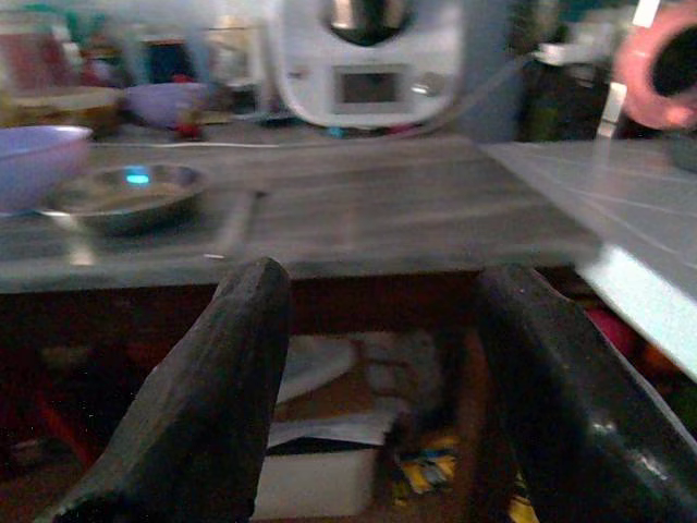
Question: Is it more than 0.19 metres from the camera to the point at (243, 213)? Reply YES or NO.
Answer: YES.

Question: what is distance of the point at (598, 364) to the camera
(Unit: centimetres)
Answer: 6.2 centimetres, roughly.

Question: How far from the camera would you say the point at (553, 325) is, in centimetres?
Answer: Close to 7.1 centimetres.

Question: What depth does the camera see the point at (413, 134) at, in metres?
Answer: The depth is 0.657 metres.

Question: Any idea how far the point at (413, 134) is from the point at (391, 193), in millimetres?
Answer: Looks like 249 millimetres.

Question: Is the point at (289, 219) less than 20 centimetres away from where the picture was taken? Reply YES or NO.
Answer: NO.

